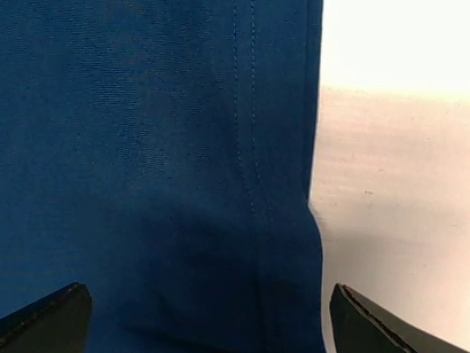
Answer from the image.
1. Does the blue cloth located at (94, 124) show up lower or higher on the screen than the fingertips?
higher
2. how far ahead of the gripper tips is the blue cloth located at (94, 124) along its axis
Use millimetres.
61 millimetres
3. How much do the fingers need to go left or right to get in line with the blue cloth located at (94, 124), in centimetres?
4.5 centimetres to the left
